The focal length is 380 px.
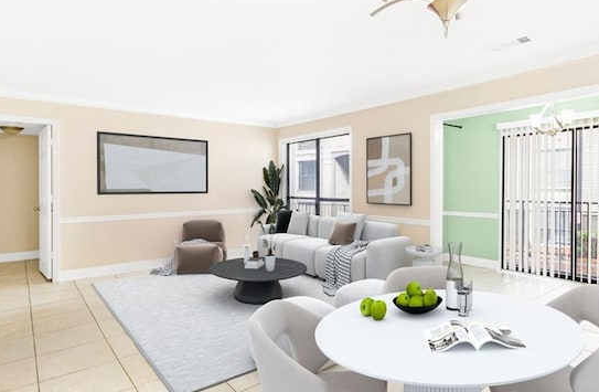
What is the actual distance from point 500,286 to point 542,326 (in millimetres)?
3590

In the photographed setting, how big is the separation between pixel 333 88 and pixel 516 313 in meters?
3.70

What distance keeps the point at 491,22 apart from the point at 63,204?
5.62m

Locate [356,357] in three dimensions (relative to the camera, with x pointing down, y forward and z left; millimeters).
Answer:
(579, 1352, -208)

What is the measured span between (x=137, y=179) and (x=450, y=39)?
4.89 meters

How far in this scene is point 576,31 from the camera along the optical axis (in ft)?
9.79

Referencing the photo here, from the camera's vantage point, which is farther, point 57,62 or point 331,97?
point 331,97

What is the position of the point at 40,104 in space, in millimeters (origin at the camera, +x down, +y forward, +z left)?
(-1233, 5186, 3478)

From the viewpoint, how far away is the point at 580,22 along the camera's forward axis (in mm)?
2822

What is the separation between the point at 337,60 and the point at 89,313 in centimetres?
364

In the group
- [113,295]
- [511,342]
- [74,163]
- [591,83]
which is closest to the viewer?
[511,342]

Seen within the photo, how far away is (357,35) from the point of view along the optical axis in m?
3.12

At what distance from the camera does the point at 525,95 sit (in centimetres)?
381

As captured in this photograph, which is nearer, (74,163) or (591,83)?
(591,83)

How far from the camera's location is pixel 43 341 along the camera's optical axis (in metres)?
3.31

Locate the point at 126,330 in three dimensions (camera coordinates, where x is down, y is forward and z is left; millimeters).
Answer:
(1216, 3482, 1560)

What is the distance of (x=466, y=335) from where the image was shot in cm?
144

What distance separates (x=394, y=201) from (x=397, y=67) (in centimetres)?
195

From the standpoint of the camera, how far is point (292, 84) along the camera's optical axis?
4625mm

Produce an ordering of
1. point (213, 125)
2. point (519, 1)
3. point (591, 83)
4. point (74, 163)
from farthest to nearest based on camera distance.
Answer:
point (213, 125) → point (74, 163) → point (591, 83) → point (519, 1)

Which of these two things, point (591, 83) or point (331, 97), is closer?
point (591, 83)

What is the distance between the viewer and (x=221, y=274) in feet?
13.7

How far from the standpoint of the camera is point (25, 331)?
353 cm
